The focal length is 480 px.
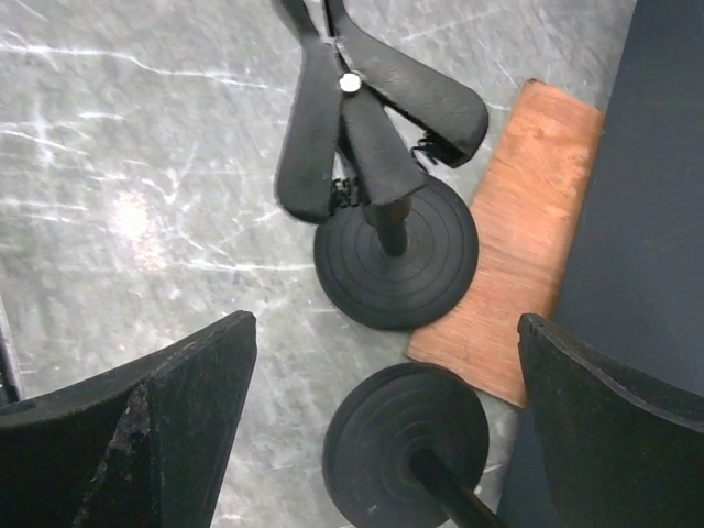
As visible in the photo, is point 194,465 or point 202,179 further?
point 202,179

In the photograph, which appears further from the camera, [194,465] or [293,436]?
[293,436]

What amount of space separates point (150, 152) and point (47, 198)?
0.234ft

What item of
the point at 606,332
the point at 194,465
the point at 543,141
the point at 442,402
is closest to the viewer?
the point at 194,465

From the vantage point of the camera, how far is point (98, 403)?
8.2 cm

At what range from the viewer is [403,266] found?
12.24 inches

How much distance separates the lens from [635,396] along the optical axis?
75mm

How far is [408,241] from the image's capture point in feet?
1.016

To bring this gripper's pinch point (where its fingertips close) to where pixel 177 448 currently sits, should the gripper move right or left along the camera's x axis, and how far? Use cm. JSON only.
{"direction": "left", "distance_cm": 4.7}

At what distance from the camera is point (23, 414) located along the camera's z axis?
77 millimetres

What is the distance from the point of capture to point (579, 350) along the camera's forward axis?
4.06 inches

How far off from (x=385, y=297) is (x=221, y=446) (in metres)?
0.194

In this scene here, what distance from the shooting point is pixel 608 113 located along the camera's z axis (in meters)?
0.310

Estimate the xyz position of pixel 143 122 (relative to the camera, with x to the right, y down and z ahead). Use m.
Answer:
(-0.140, -0.096, 0.340)

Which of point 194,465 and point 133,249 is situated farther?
point 133,249

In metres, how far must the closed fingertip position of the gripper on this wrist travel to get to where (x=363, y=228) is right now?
0.173

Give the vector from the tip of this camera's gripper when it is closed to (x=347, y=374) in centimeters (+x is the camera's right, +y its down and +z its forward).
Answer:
(-1.3, 5.6, 17.6)

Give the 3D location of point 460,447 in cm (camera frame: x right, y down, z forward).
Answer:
(7.0, 11.8, 30.2)

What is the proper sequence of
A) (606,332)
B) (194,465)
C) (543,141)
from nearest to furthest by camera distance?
(194,465) → (606,332) → (543,141)

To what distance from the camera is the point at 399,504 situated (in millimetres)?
300

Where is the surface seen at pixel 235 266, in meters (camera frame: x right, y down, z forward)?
(-0.077, 0.002, 0.331)

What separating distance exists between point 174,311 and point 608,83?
358mm

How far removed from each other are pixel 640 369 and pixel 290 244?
0.743ft

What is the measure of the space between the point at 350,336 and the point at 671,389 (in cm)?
25.5

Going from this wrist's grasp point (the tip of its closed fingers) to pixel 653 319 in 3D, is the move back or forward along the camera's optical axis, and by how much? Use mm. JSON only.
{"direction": "forward", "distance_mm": 89}

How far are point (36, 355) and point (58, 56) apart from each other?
0.657 ft

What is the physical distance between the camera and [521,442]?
0.945 feet
